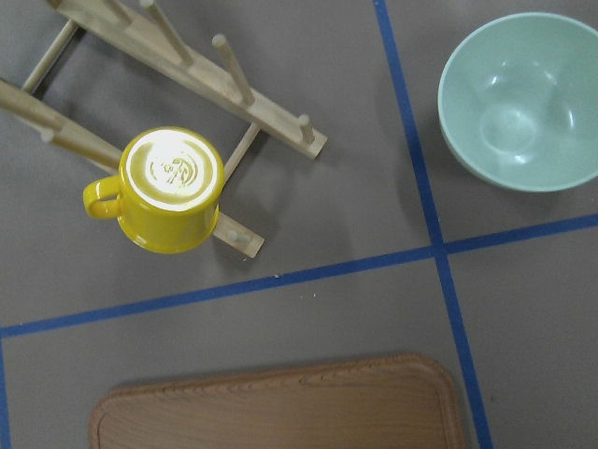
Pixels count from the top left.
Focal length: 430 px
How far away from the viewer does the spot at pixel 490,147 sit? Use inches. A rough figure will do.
14 inches.
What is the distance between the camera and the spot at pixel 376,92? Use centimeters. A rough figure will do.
38 centimeters.
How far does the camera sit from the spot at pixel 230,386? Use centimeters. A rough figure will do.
35 centimeters.
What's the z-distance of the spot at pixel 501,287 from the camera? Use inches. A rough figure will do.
14 inches.
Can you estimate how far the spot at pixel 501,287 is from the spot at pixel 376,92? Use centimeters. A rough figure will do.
19 centimeters.
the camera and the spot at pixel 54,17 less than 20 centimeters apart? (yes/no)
No.
